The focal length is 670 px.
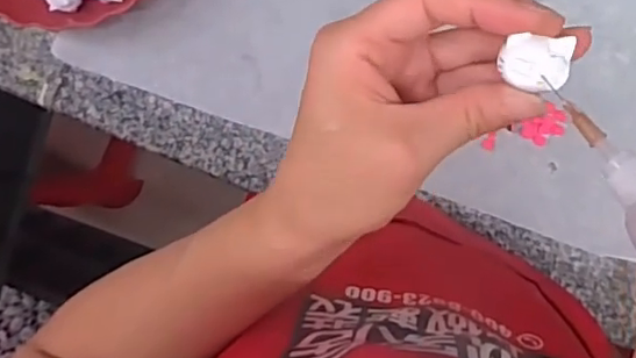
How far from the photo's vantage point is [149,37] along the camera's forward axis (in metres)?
0.666

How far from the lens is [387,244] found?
0.455m

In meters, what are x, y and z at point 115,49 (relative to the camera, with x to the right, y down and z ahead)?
(-0.193, -0.128, 0.671)

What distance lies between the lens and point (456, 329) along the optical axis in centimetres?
35.3

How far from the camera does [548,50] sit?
22.6 centimetres

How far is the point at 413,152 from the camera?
9.28 inches

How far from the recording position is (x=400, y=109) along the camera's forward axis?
0.766ft

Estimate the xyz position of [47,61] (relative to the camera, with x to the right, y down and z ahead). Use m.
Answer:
(-0.260, -0.118, 0.684)

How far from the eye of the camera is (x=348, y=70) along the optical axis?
0.236 m

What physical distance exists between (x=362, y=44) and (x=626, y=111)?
43.8 cm

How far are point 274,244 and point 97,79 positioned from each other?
18.47 inches

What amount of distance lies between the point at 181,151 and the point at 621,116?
414 millimetres

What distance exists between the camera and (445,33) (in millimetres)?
257

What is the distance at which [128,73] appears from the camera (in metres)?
0.672

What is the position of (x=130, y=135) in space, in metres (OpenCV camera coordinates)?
(-0.176, -0.045, 0.675)
